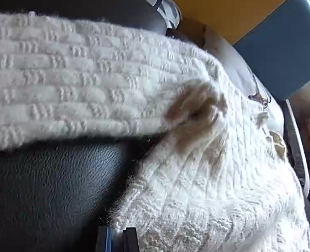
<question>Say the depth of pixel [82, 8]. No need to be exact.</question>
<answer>0.25 metres.</answer>
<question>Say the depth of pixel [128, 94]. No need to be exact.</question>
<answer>0.17 metres.</answer>
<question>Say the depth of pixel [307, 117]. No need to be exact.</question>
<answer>1.38 metres.</answer>
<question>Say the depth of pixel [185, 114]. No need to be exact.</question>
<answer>0.19 metres.</answer>
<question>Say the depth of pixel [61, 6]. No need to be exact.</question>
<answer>0.23 metres.</answer>
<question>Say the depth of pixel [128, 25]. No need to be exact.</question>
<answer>0.30 metres.</answer>
